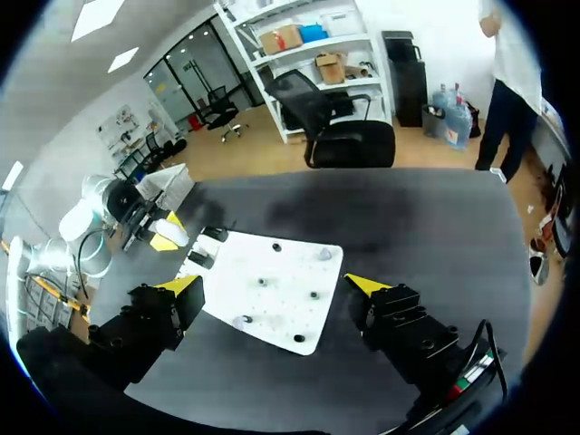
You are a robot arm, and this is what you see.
Distance of the spot at pixel (x=353, y=231) from camera < 500 mm?
Answer:
yes
Distance of the board at pixel (x=280, y=299) from camera < 100 mm?
Answer:
no
Distance of the spot at pixel (x=157, y=84) from camera < 2000 mm?
Answer:
no
Distance of the spot at pixel (x=196, y=119) from camera < 2200 mm?
Answer:
no
Distance of the spot at pixel (x=424, y=191) from camera < 100 mm?
Answer:
no
Distance of the spot at pixel (x=290, y=374) from camera < 300 mm?
Answer:
yes
